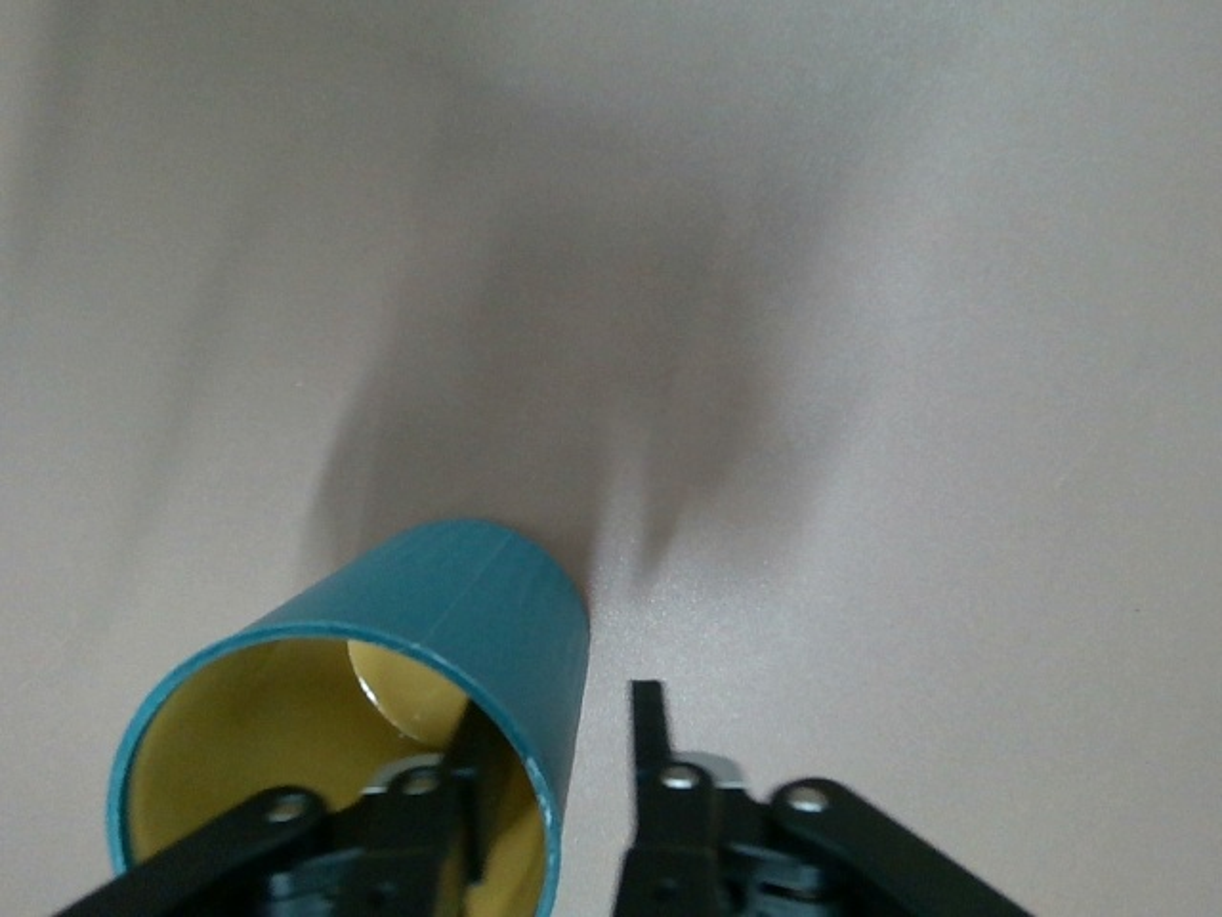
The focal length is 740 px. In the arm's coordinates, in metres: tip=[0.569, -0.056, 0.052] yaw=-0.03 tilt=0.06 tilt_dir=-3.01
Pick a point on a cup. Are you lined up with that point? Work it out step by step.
Cup: pixel (384, 715)
Where the gripper would land: (567, 730)
Gap right in the picture: about -0.057 m
Gap up in the picture: about -0.018 m (as if seen from straight overhead; perspective puts the point's pixel above the landing spot)
Picture right, in the arm's axes = (cos(yaw), sin(yaw)) = (cos(-0.03), sin(-0.03)) = (1.000, -0.030)
Picture up, in the arm's axes = (-sin(yaw), cos(yaw)) = (0.030, 1.000)
Move = gap right * picture right + gap up * picture up = -0.057 * (1.000, -0.030) + (-0.018) * (0.030, 1.000) = (-0.058, -0.016) m
Goal = tip + move = (0.569, -0.056) + (-0.058, -0.016) = (0.511, -0.072) m
Distance to move = sqrt((-0.058)^2 + (-0.016)^2) = 0.060 m
Lined up (within 0.02 m)? 0.060 >= 0.02, so no
